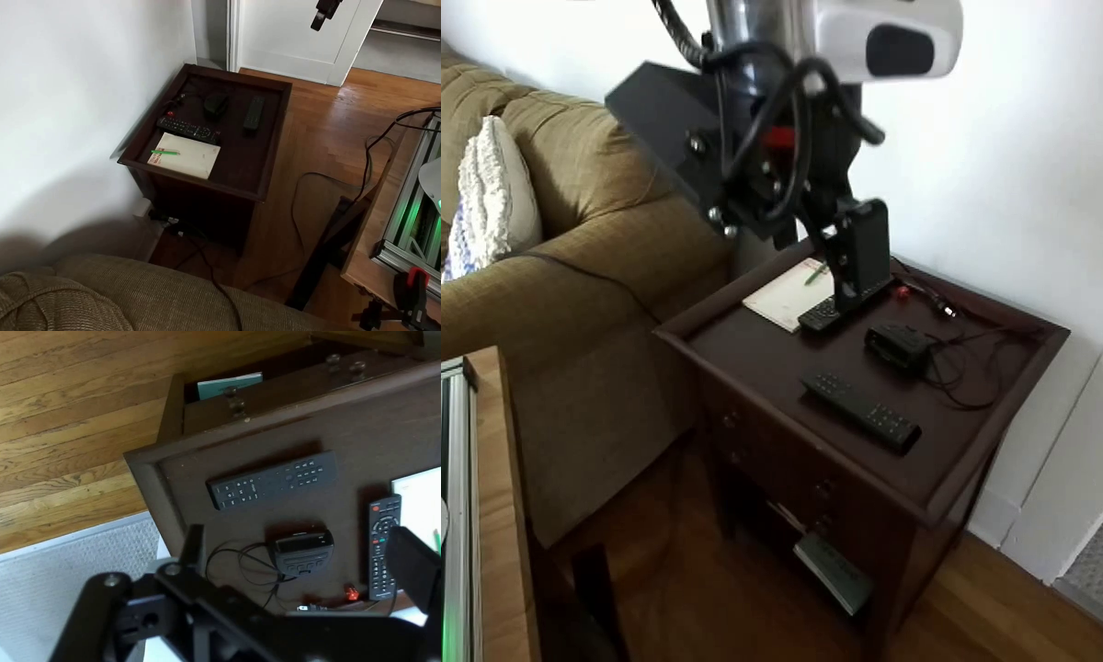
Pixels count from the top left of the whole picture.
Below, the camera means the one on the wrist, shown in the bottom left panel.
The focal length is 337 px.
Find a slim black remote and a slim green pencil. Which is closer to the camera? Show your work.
Slim black remote: pixel (274, 480), depth: about 46.3 cm
Slim green pencil: pixel (439, 542), depth: about 56.8 cm
Comparison: 46.3 < 56.8
Answer: slim black remote
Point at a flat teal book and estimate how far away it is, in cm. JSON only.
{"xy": [216, 386], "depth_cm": 83.4}
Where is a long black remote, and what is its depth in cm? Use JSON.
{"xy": [377, 552], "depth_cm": 54.8}
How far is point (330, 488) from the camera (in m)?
0.506
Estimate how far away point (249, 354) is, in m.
1.023
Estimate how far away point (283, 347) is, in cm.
102.4
